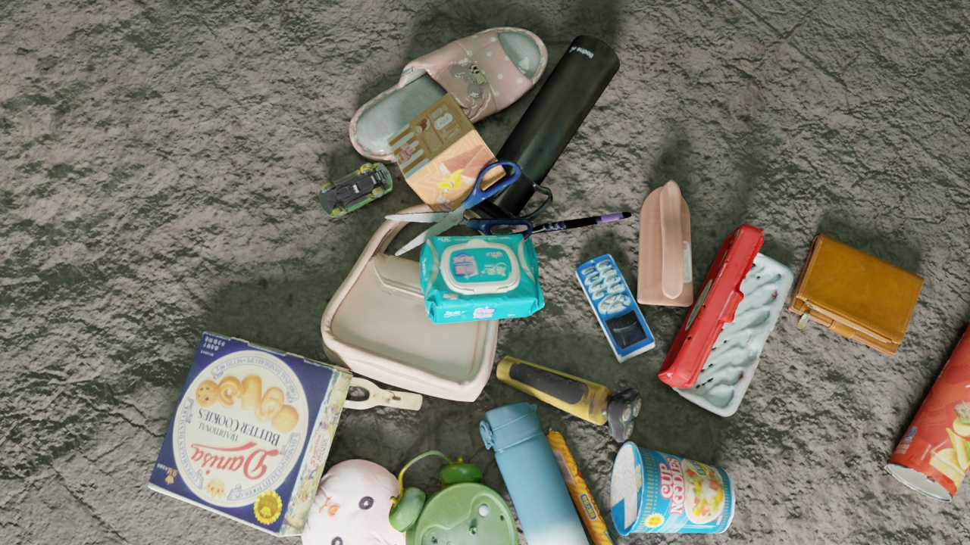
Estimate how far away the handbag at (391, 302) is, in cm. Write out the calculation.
Edge pixels: (346, 277), (491, 373)
Physical span across the view ~ 20.2 cm
Span in the image = sqrt((491 - 346)**2 + (373 - 277)**2) = 174 px
Focal length ~ 700 px
Depth = focal length * physical span / span in the image = 700 * 20.2 / 174 = 81.3 cm
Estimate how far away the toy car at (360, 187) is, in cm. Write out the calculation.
Edge pixels: (321, 206), (389, 172)
Physical span across the view ~ 9.3 cm
Span in the image = sqrt((389 - 321)**2 + (206 - 172)**2) = 76 px
Depth = focal length * physical span / span in the image = 700 * 9.3 / 76 = 85.7 cm
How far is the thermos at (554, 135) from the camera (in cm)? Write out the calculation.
Edge pixels: (603, 41), (488, 213)
Physical span across the view ~ 25.1 cm
Span in the image = sqrt((603 - 488)**2 + (213 - 41)**2) = 207 px
Depth = focal length * physical span / span in the image = 700 * 25.1 / 207 = 84.9 cm
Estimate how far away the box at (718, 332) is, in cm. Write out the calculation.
Edge pixels: (762, 231), (683, 397)
Physical span across the view ~ 20.8 cm
Span in the image = sqrt((762 - 683)**2 + (397 - 231)**2) = 184 px
Depth = focal length * physical span / span in the image = 700 * 20.8 / 184 = 79.1 cm
